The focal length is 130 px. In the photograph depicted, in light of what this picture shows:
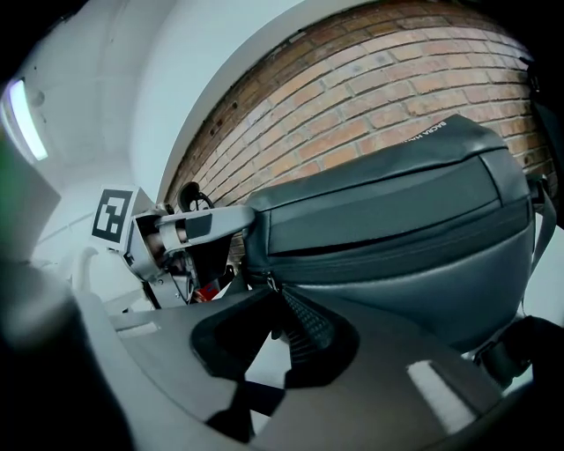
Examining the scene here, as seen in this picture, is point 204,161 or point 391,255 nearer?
point 391,255

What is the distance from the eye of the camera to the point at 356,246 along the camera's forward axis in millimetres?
103

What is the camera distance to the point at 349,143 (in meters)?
0.329

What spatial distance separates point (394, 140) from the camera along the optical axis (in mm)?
264

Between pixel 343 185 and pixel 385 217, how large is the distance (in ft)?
0.143

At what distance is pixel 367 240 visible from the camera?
3.21 inches

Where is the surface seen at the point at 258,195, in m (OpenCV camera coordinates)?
(-0.031, -0.035, 0.172)

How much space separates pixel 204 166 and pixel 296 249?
793mm

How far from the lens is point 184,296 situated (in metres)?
0.117

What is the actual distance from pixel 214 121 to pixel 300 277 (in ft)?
2.489

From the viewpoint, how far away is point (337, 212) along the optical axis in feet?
0.330

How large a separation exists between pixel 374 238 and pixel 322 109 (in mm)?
432

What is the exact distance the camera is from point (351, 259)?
10.2cm

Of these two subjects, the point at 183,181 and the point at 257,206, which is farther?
the point at 183,181

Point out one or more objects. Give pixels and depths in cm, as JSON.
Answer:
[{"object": "bag", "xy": [397, 212], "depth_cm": 7.2}]

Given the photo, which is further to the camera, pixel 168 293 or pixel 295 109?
pixel 295 109

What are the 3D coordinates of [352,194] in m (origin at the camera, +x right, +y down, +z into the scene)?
(0.056, -0.023, 0.097)

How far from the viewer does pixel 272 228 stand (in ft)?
0.466
